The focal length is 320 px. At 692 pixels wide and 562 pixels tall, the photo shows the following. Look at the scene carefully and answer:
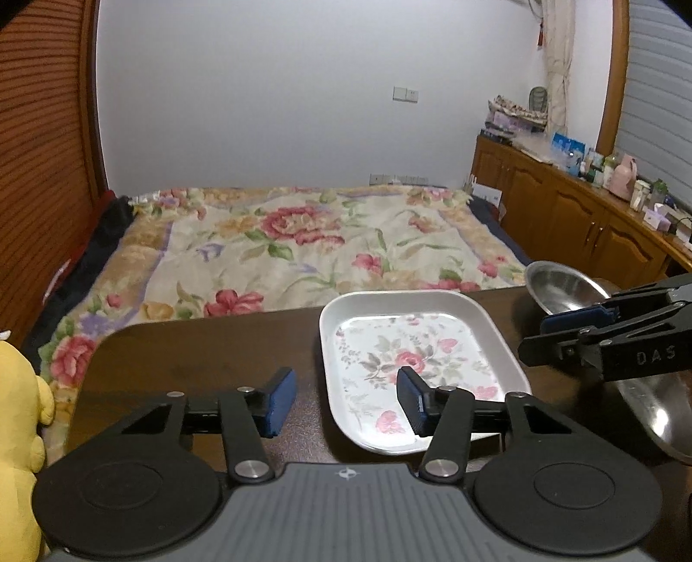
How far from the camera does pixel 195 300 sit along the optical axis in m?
0.676

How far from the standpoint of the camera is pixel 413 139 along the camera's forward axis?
6.224ft

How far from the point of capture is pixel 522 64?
1.599 meters

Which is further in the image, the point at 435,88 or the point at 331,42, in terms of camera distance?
the point at 435,88

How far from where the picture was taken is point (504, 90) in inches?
68.13

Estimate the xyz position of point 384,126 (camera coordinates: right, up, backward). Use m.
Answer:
(0.207, 1.097, -1.812)

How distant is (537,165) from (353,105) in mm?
1132

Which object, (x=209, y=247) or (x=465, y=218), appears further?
(x=465, y=218)

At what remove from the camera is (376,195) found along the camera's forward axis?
1.263 m

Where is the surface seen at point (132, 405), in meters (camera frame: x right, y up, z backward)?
(-0.163, -0.077, -0.190)

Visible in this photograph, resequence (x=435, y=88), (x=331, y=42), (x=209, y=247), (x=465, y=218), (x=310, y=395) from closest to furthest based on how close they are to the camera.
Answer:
(x=310, y=395) → (x=209, y=247) → (x=465, y=218) → (x=331, y=42) → (x=435, y=88)

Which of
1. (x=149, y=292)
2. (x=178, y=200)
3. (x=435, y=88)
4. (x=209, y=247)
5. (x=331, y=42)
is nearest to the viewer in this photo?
(x=149, y=292)

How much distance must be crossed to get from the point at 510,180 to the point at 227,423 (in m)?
2.087

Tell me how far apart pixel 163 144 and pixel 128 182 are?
1.168 feet

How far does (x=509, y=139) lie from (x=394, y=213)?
1.198 meters

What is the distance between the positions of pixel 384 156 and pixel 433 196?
2.655ft

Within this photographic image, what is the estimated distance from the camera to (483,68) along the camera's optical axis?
5.327ft

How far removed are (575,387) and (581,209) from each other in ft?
4.730

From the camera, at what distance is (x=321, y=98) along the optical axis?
1628 millimetres

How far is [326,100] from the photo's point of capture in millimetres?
1640

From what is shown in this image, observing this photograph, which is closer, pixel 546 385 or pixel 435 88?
pixel 546 385

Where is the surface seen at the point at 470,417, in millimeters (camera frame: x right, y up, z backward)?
(33, -32, -82)

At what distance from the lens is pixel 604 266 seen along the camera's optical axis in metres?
1.132
